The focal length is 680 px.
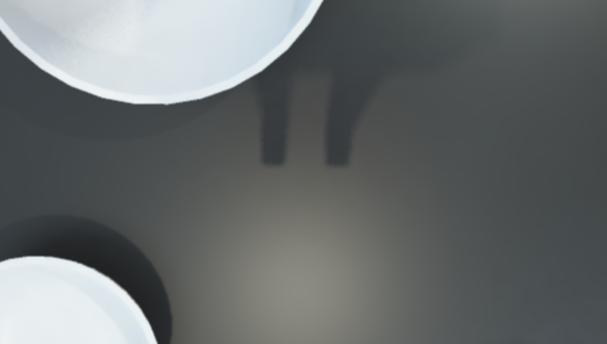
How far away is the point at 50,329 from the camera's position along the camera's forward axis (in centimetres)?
30.2

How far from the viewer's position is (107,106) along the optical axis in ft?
0.943

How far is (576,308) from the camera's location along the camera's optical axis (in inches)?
11.90

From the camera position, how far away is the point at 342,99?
0.286 meters

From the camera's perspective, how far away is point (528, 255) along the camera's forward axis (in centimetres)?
29.8

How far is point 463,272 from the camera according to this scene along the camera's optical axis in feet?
0.983

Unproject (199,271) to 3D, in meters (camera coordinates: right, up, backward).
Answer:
(-0.046, -0.044, -0.301)

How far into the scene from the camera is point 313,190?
29.3cm

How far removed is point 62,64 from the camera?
24.6 cm

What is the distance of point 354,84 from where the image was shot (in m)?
0.285
